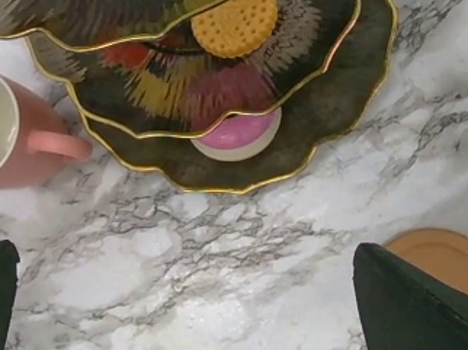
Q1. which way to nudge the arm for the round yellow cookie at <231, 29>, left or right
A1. right

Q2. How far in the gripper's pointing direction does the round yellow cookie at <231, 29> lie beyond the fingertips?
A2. around 18.1 cm

